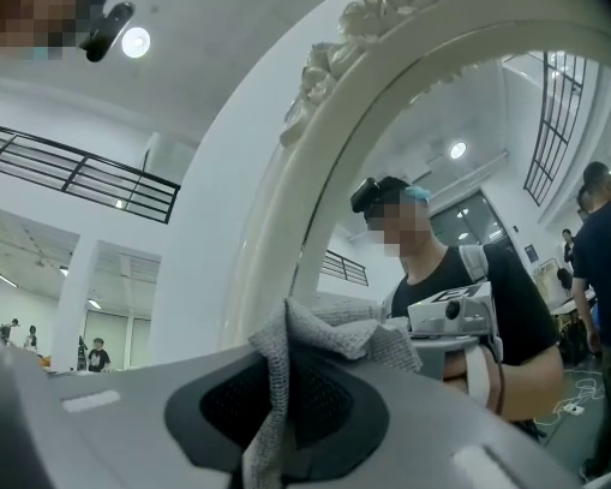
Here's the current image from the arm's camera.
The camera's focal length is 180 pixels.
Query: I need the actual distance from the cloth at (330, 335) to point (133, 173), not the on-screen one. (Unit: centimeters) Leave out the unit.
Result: 327.4
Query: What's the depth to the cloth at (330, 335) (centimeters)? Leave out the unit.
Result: 8.6
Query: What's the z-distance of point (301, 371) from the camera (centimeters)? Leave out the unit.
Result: 8.2
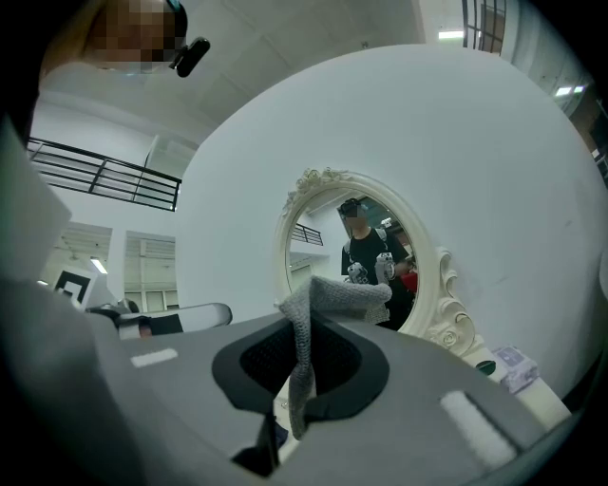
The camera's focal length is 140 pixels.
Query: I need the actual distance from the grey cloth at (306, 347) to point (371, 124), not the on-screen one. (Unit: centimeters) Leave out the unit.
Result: 67.2
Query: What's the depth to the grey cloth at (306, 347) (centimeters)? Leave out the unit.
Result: 8.8
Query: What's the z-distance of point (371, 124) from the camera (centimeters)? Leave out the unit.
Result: 43.2
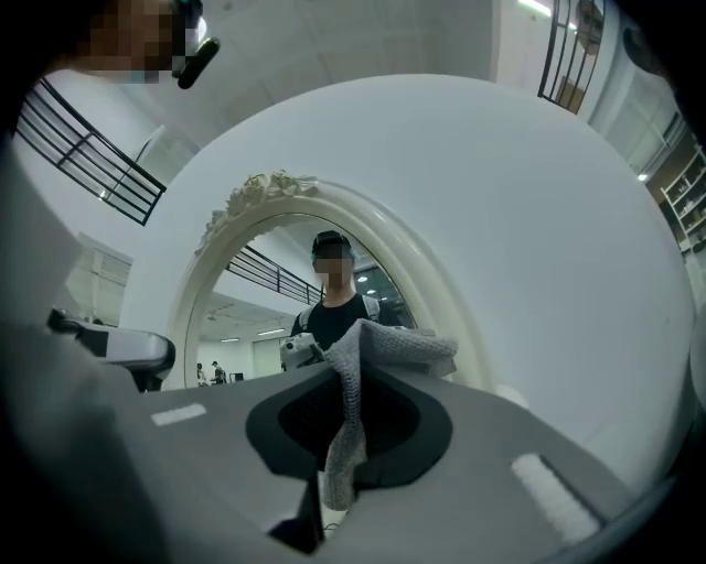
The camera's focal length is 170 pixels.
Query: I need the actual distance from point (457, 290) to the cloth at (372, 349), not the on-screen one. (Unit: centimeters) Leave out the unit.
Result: 9.2
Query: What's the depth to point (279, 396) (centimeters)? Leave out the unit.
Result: 5.9
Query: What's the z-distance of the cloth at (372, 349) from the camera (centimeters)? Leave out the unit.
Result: 9.8
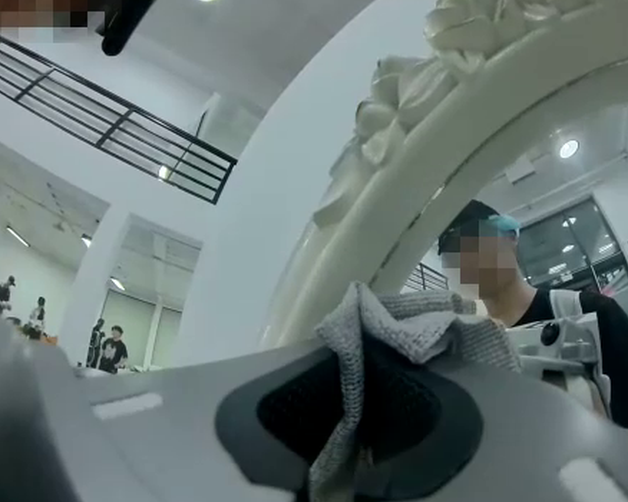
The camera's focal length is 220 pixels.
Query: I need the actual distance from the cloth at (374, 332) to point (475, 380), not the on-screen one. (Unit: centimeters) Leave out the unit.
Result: 4.7
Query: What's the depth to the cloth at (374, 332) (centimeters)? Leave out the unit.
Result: 9.5
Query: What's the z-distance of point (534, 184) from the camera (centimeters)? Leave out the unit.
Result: 308.2
